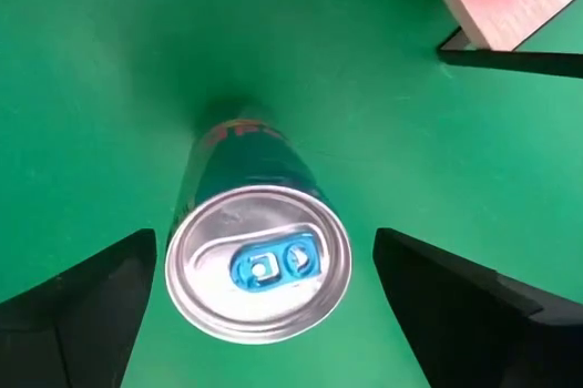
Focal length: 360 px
Operator: I'm teleoperating. How do I nudge the gripper in its own frame to get to the tall blue-and-silver can at column 258, row 266? Use a full sentence.
Robot: The displacement from the fingertips to the tall blue-and-silver can at column 258, row 266 in the end-effector frame is 0.5 centimeters to the left, 0.0 centimeters down and 1.1 centimeters back.
